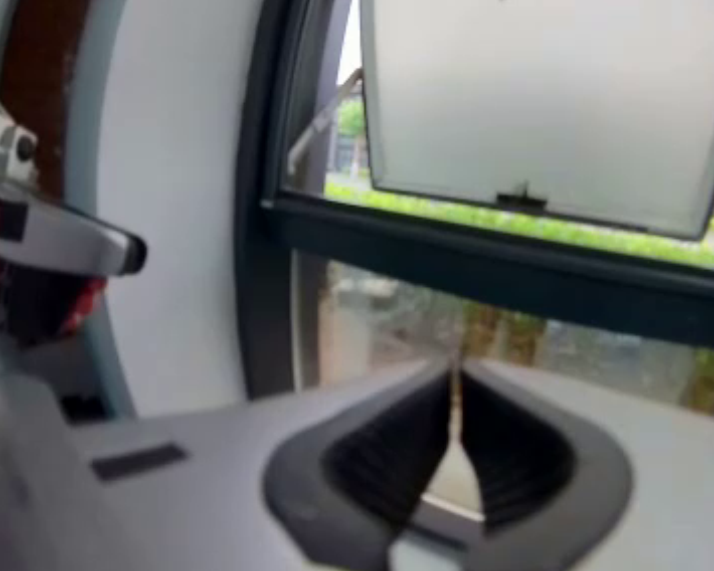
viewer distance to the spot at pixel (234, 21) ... 429 mm
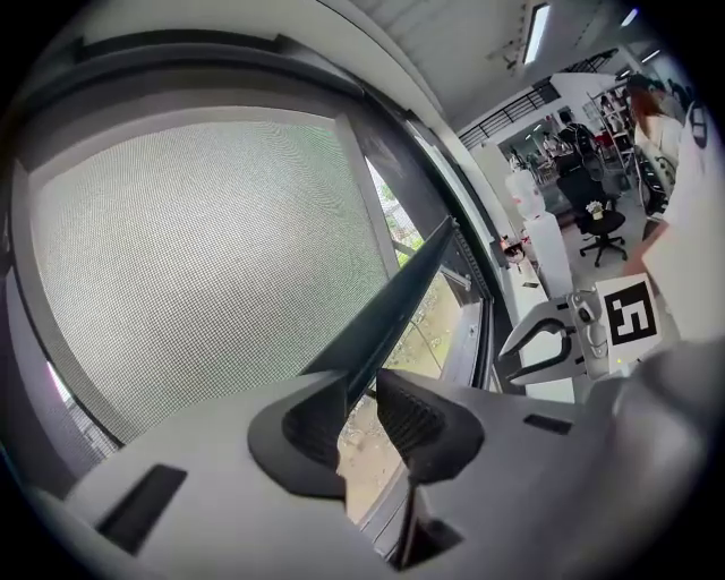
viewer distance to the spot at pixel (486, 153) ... 1769 mm
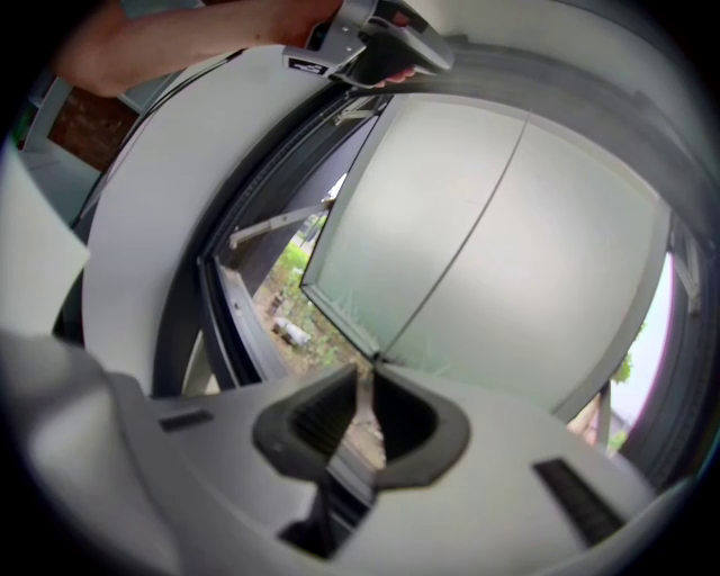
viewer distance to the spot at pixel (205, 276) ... 261 mm
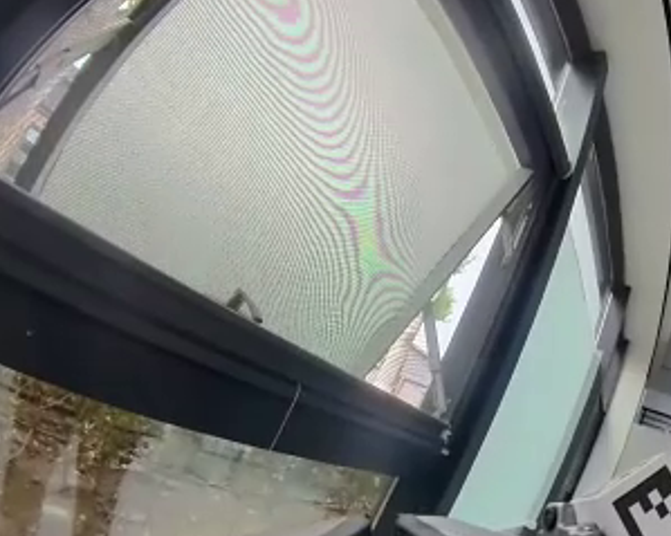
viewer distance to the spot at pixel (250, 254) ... 650 mm
